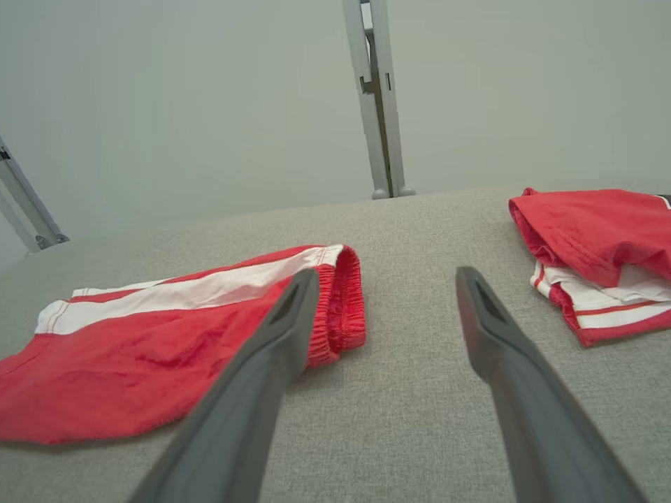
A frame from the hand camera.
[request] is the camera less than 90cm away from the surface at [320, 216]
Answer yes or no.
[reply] Yes
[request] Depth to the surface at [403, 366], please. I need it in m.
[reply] 0.237
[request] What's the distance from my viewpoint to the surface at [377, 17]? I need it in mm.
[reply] 684
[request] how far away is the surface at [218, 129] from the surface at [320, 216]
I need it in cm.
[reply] 52.9
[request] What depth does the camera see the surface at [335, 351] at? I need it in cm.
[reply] 24.0
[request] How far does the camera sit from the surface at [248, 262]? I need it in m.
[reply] 0.324
